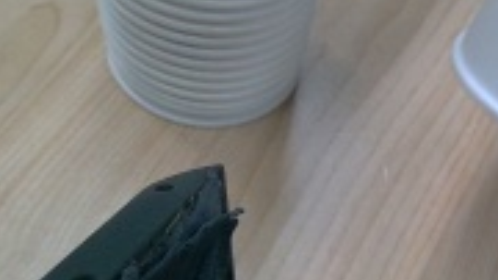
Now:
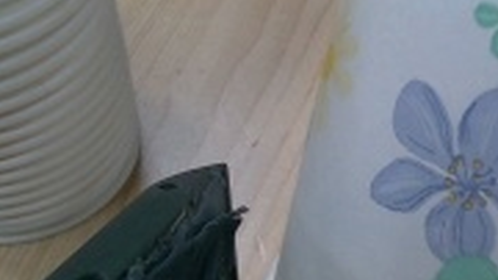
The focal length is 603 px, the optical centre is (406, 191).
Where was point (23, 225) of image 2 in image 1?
[210, 112]
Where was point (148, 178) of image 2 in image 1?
[301, 100]
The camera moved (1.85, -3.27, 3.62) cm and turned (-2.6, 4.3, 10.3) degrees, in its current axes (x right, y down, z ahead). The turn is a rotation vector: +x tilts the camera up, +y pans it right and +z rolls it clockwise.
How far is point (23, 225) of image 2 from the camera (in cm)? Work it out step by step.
Match in image 1: (210, 112)
Lens distortion: small
With the camera's turn undone = (210, 112) rotated by (2.6, -4.3, -10.3) degrees = (144, 123)
Disparity in x = 144 - 23 = 121 px
Pixels from centre = 144 - 406 = -262 px
Depth = (focal length * move right - pixels from centre * move ahead) / disparity = (603 * 1.85 - (-262) * 3.62) / 121 = (1115.55 - (-948.44)) / 121 = 2063.99 / 121 = 17.1 cm
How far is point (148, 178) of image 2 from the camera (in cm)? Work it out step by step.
Match in image 1: (301, 100)
Lens distortion: small
With the camera's turn undone = (301, 100) rotated by (2.6, -4.3, -10.3) degrees = (235, 95)
Disparity in x = 235 - 148 = 87 px
Pixels from centre = 235 - 406 = -171 px
Depth = (focal length * move right - pixels from centre * move ahead) / disparity = (603 * 1.85 - (-171) * 3.62) / 87 = (1115.55 - (-619.02)) / 87 = 1734.57 / 87 = 19.9 cm
